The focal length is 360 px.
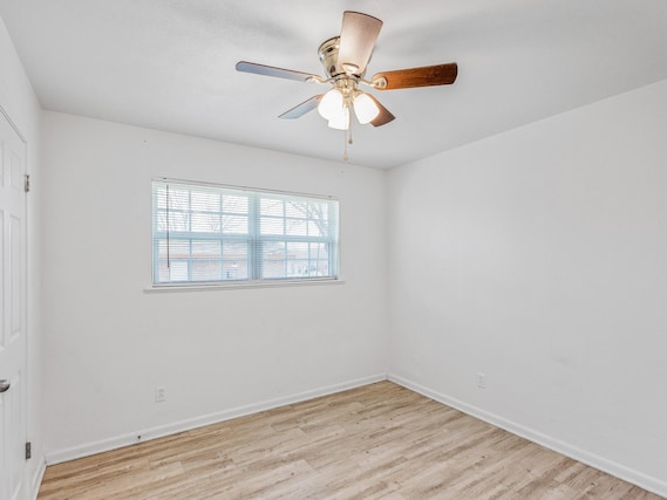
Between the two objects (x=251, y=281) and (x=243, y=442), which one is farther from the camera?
(x=251, y=281)

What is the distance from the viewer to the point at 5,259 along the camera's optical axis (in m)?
1.64

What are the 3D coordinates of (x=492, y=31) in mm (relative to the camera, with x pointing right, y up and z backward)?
(727, 1000, -1649)

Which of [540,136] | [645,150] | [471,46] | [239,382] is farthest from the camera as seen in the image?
[239,382]

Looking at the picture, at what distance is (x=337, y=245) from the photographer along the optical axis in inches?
154

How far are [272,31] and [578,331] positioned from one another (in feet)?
8.79

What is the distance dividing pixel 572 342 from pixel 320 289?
2.19 m

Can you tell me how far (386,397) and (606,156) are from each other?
9.09 feet

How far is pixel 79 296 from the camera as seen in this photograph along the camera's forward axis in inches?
103

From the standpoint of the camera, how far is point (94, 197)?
2.67 metres

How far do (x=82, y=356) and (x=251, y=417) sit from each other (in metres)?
1.42

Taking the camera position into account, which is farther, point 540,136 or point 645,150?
point 540,136

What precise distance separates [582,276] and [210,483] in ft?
9.23

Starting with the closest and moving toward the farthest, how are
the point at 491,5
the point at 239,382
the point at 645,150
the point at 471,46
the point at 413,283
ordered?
1. the point at 491,5
2. the point at 471,46
3. the point at 645,150
4. the point at 239,382
5. the point at 413,283

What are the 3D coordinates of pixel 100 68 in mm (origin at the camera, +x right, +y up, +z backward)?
(-1263, 985, -1976)

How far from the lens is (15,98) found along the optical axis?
181cm

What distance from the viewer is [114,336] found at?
2723 mm

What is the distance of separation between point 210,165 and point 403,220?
6.78 ft

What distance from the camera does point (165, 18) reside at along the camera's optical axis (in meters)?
1.57

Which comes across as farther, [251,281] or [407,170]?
[407,170]

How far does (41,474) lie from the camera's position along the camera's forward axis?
92.0 inches

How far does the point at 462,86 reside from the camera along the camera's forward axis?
7.12 feet

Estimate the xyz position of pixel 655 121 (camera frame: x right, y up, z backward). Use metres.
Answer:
(1.93, 0.77, -2.16)
